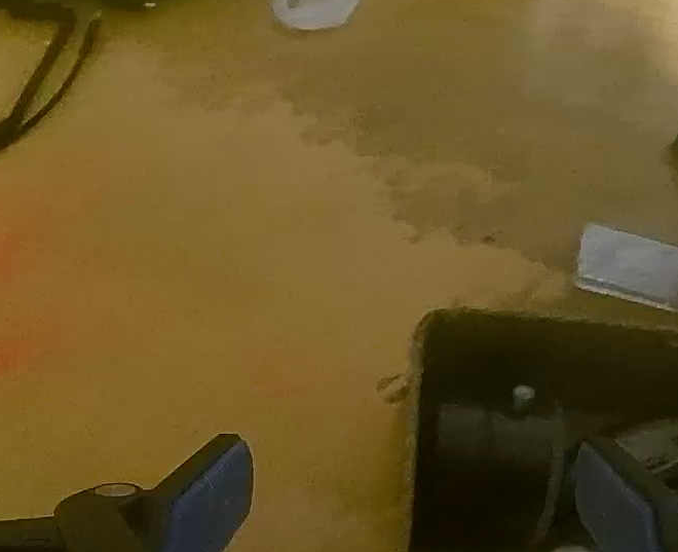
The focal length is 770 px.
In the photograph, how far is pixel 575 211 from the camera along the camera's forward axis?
1.197ft

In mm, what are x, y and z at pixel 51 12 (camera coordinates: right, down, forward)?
(-176, -157, 420)

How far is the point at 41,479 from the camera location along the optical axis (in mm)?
286

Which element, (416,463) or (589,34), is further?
(589,34)

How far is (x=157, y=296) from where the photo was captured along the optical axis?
0.33 meters

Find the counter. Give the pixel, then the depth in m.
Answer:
(235, 210), 0.356 m

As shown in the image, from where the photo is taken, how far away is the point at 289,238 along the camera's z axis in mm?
349

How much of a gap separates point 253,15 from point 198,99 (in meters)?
0.07

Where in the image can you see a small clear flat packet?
(645, 265)

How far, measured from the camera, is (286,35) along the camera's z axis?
16.53 inches

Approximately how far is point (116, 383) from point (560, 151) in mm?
247

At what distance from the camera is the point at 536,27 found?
17.20 inches

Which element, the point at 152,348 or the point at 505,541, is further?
the point at 152,348

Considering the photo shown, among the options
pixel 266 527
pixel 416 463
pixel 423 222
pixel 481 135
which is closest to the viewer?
pixel 416 463

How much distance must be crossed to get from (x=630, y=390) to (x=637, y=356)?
0.085 ft

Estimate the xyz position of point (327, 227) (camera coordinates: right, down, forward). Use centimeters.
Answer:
(-0.6, -2.2, 35.4)

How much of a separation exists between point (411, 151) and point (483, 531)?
7.95 inches

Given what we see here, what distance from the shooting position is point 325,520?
0.28 metres

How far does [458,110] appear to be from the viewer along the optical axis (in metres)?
0.40
